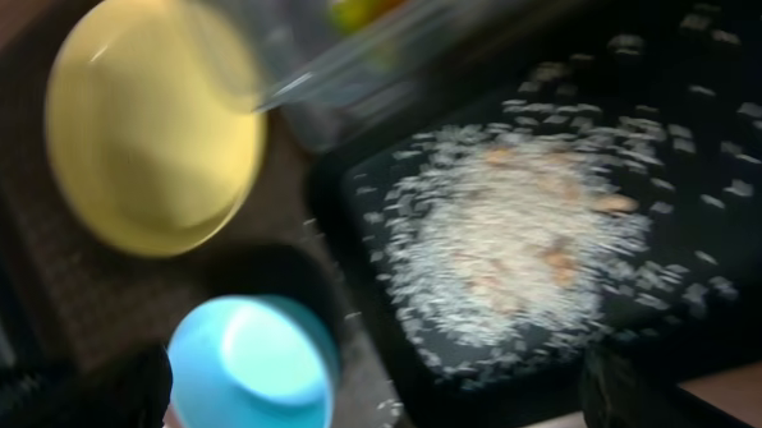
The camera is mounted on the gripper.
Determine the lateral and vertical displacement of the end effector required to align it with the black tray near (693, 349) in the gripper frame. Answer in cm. Move the gripper 16.9 cm right and 7.6 cm down.
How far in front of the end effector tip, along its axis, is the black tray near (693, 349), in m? Roughly 0.099 m ahead of the tips.
